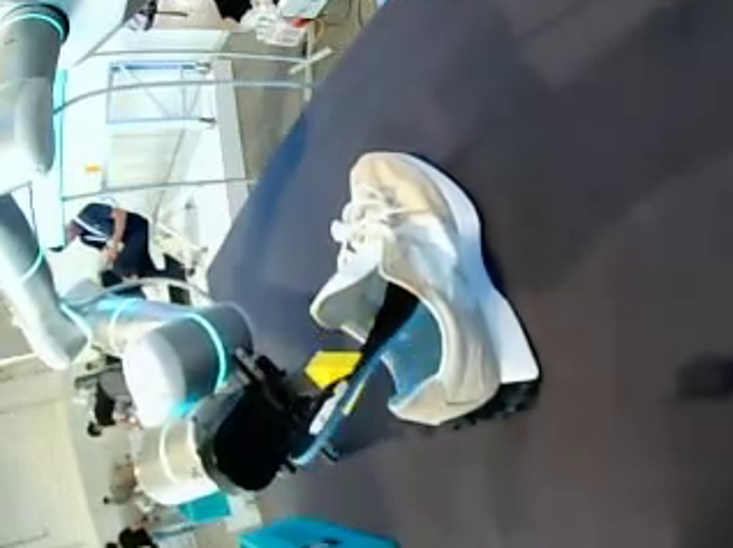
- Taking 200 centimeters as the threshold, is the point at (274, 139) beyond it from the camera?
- yes
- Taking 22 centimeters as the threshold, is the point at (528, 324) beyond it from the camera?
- yes
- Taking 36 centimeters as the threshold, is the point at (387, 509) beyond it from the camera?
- yes
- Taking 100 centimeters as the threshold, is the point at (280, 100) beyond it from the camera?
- yes
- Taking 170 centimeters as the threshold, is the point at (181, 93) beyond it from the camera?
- yes
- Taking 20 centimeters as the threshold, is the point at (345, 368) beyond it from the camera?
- yes
